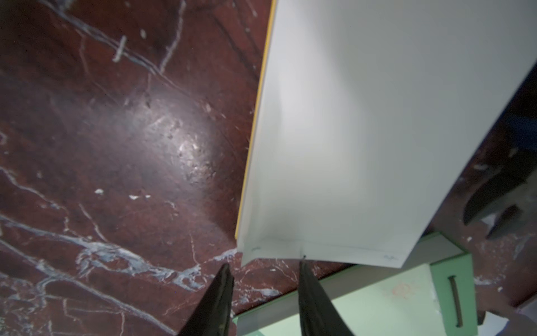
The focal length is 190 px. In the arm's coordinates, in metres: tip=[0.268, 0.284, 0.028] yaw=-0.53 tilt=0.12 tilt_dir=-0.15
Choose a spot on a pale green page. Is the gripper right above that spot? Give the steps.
Pale green page: pixel (394, 307)
Where the gripper would land: (264, 262)
Error right in the picture ~ 0.082 m
Error up in the picture ~ -0.039 m
Picture right, in the arm's axes = (cos(yaw), sin(yaw)) = (cos(-0.53), sin(-0.53)) = (0.863, -0.506)
Picture up, in the arm's axes = (-sin(yaw), cos(yaw)) = (0.506, 0.863)
Move = error right * picture right + error up * picture up = 0.082 * (0.863, -0.506) + (-0.039) * (0.506, 0.863) = (0.051, -0.075) m
Target = tip + move = (0.268, 0.284) + (0.051, -0.075) = (0.319, 0.209) m
Length of the move = sqrt(0.051**2 + (-0.075)**2) = 0.091 m
Lined up (within 0.02 m)? 0.091 >= 0.02, so no
